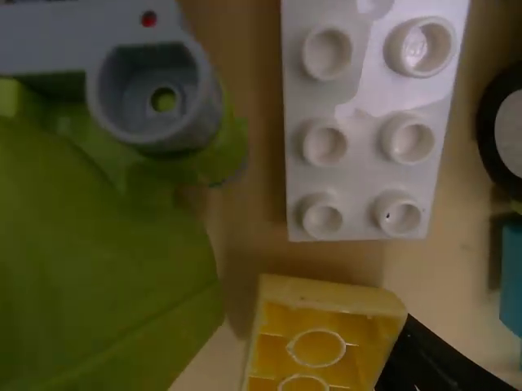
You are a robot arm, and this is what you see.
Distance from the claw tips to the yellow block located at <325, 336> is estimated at 23 mm.
